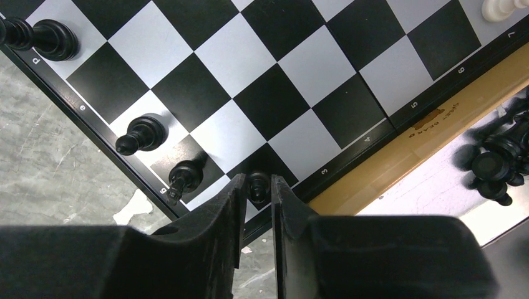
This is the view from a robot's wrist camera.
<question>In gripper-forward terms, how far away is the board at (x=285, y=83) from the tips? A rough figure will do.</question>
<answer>42 millimeters</answer>
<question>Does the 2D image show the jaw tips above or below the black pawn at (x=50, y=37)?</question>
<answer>below</answer>
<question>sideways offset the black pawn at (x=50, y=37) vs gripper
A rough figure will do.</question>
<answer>left by 97 millimeters</answer>
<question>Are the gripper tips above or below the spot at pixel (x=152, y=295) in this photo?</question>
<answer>above</answer>
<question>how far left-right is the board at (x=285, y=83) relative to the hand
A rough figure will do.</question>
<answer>right by 14 millimeters</answer>
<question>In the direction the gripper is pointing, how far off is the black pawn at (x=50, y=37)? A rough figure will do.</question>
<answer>38 millimeters</answer>
